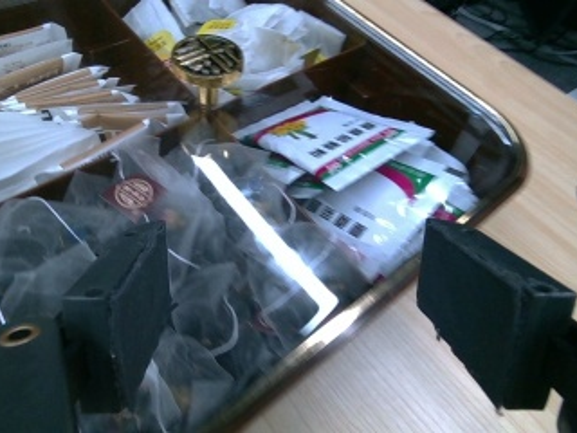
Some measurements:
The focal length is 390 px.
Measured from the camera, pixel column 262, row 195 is 7 inches away.
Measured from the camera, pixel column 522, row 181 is 8 inches away.
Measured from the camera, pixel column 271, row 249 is 6 inches away.
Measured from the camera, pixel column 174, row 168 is 7 inches away.
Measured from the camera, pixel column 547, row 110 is 13 inches away.
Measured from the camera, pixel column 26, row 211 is 6 inches away.
